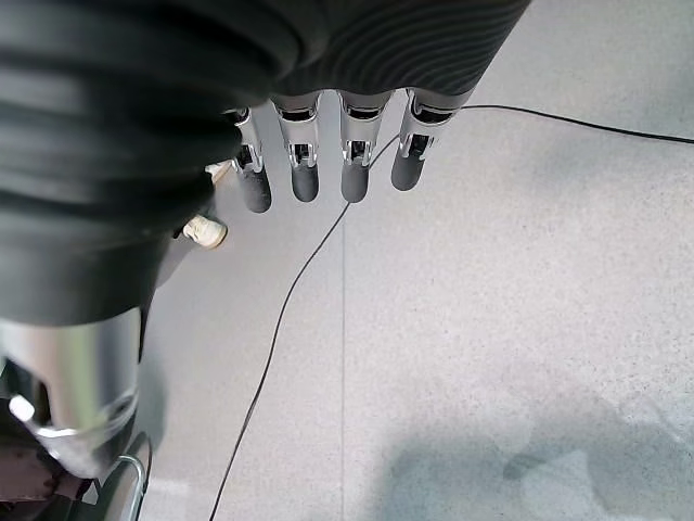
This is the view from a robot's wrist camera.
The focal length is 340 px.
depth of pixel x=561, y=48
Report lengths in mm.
Estimated at 580mm.
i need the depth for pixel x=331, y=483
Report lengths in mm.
It's 515mm away.
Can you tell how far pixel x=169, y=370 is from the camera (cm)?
93.5cm or so.
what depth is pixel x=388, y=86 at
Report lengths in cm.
That's 8.8cm.
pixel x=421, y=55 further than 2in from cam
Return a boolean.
true
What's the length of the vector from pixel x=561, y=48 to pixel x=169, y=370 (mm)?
Close to 1106mm.
